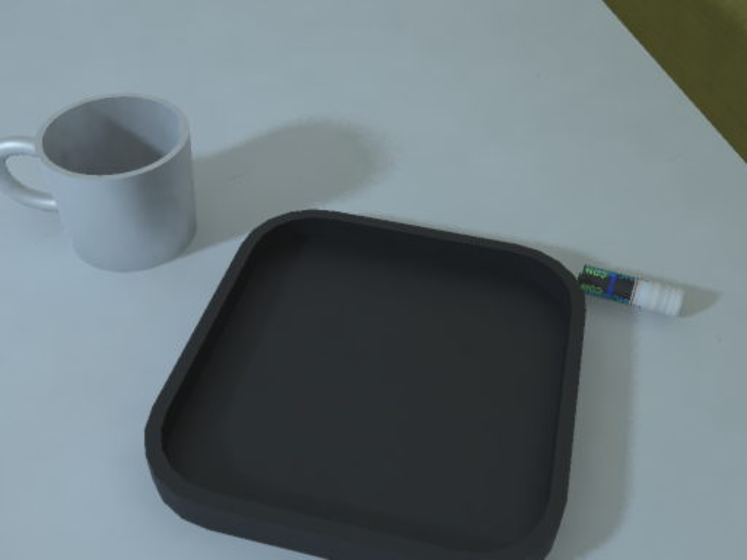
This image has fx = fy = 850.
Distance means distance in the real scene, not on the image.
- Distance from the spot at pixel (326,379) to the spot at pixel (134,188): 12.8 cm
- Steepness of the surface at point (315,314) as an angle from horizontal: 0°
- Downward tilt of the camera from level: 44°
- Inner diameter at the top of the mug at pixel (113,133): 6.7 cm
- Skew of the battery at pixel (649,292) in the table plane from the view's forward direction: 71°
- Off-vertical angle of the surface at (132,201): 3°
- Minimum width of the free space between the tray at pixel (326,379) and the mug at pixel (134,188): 3.5 cm
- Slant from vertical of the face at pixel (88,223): 4°
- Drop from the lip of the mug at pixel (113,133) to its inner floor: 6.0 cm
